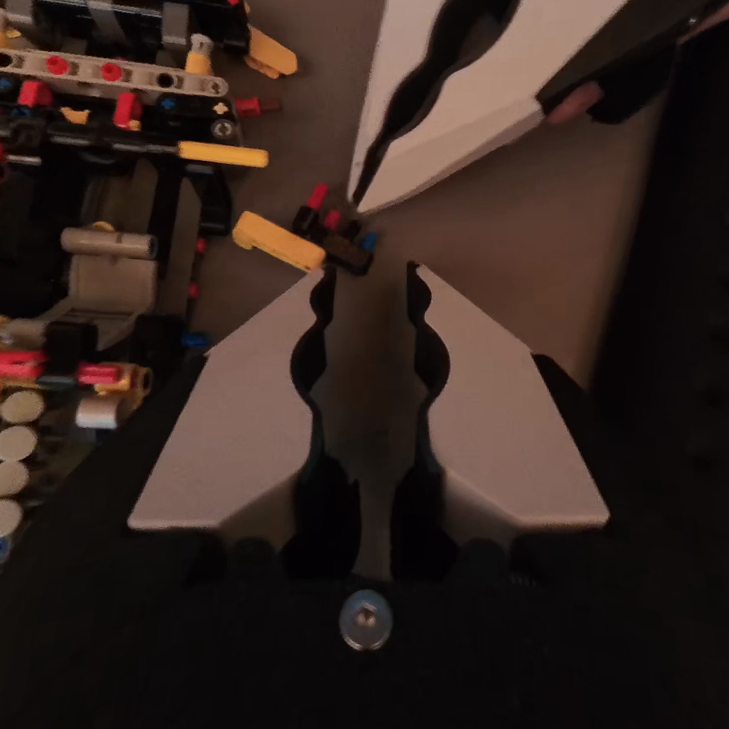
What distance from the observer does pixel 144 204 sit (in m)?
0.145

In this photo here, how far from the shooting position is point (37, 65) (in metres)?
0.131

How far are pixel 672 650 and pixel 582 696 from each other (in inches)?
0.56

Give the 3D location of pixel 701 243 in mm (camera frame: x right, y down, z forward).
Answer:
(123, -46, 155)

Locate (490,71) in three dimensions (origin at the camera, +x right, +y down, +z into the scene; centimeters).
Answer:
(3.4, -7.9, 10.9)

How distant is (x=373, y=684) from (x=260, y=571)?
19mm

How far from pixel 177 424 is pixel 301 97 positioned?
146mm

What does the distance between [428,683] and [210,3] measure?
19.4 centimetres

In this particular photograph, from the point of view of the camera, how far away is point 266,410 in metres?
0.083

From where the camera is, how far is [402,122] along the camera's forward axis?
13.4cm

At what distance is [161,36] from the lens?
14.6cm

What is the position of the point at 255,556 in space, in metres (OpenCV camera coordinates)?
(-0.014, 0.024, 0.063)

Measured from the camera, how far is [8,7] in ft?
0.433

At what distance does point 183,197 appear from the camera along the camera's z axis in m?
0.147

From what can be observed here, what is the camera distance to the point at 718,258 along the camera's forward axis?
15.5cm

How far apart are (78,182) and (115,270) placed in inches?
1.23

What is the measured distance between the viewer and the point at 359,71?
0.561 ft
